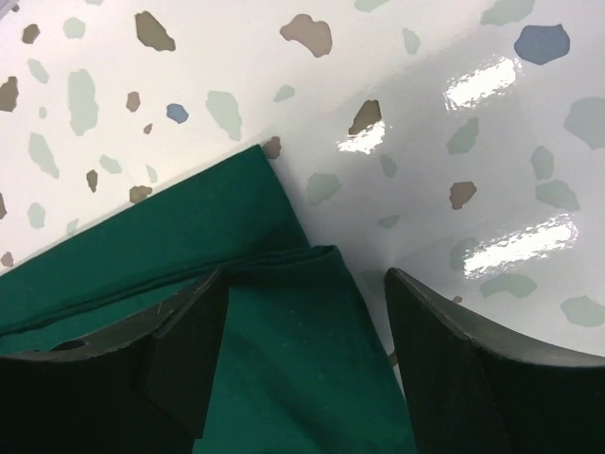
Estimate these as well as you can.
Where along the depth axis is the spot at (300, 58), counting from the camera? 13.6 cm
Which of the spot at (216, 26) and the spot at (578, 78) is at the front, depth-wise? the spot at (578, 78)
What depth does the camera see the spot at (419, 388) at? 10.3 cm
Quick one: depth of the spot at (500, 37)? 12.1 cm
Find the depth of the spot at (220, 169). 15.4 cm
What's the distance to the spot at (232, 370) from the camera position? 18.2 cm
